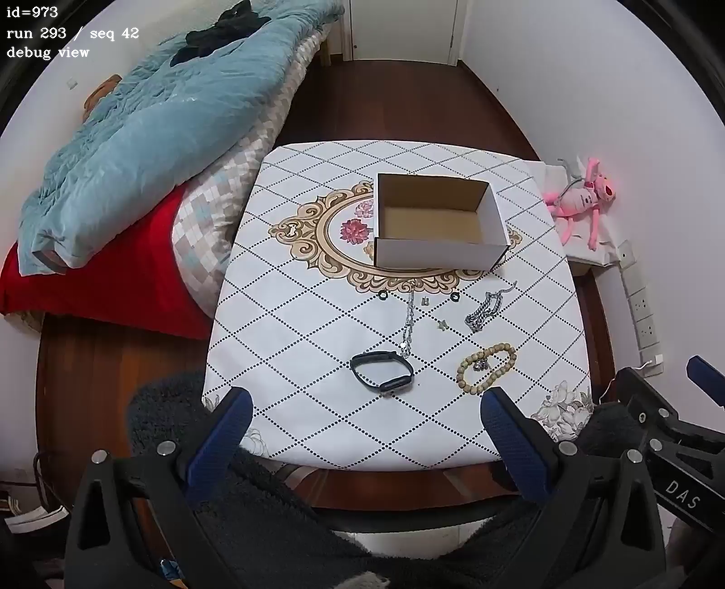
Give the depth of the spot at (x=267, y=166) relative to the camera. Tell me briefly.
Roughly 47.5 cm.

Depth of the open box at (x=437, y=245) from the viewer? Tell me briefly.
33.3 cm, roughly.

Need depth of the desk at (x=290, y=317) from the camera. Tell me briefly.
It's 36.6 cm away.

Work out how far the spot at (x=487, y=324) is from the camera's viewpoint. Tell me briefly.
Its depth is about 35.9 cm.

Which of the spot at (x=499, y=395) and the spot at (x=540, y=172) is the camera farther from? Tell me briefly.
the spot at (x=540, y=172)

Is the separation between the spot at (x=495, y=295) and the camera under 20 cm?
no

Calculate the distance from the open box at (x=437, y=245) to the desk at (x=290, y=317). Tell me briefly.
Roughly 21.4 cm.

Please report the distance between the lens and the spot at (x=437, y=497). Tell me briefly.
63.0 cm.

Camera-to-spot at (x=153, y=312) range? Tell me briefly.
Roughly 49.2 cm.

